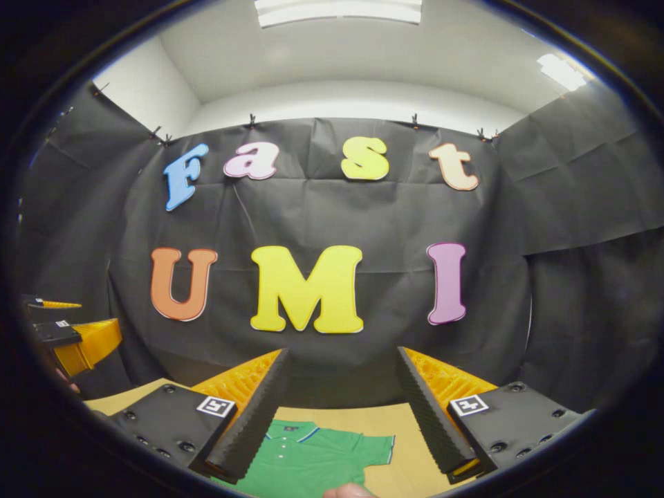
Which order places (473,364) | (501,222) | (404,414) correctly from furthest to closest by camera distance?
(501,222), (473,364), (404,414)

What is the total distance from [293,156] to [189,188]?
46.3cm

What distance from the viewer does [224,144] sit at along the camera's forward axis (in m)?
0.84

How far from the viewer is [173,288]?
0.62 meters

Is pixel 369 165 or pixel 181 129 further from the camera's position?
pixel 181 129

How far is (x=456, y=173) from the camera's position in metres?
0.79

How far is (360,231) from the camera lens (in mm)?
712

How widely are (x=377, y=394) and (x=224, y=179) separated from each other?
1.07m

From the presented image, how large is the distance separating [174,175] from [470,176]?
1339 millimetres

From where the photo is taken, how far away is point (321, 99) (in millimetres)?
1630

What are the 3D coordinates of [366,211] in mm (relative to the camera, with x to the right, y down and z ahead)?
(120, -148, 745)

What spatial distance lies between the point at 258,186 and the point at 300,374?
748 mm

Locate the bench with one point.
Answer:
(402, 449)

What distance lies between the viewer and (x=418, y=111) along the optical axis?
152.7 centimetres

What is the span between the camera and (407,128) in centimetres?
91.3

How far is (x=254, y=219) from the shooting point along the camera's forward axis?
28.30 inches

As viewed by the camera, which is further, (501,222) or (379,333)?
(501,222)

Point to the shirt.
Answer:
[302,460]

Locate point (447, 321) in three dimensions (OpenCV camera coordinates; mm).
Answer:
(373, 267, 610)
